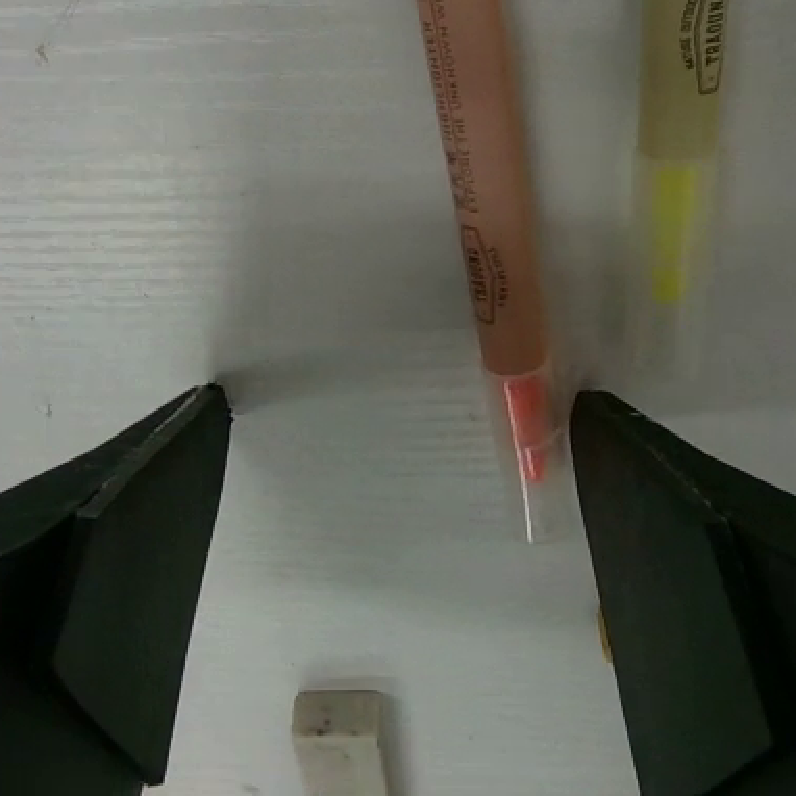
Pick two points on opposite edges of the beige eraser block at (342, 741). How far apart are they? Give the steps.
Real size ≈ 2.1 cm
Opposite edges: (292, 741), (384, 741)
Apparent size = 384 - 292 = 92 px
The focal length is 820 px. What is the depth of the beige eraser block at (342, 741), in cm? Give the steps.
Depth = focal length · real size / apparent size = 820 · 2.1 / 92 = 18.7 cm
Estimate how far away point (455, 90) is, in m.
0.115
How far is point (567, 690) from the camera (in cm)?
18.8
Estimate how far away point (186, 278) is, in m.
0.137
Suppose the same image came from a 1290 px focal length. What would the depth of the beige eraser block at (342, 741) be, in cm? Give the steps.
Depth = focal length · real size / apparent size = 1290 · 2.1 / 92 = 29.4 cm
